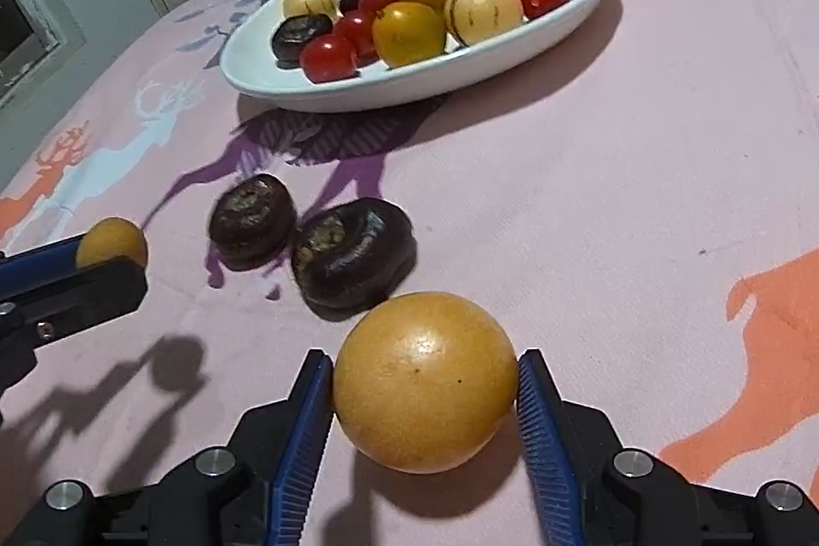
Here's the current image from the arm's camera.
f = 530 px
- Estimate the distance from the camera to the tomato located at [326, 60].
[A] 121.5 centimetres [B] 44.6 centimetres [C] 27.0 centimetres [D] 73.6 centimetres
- C
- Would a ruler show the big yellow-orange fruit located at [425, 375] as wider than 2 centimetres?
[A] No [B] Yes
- B
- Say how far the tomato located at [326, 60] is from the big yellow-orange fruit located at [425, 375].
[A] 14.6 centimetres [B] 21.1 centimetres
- B
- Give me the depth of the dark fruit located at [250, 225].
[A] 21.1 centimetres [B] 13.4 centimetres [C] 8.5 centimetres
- A
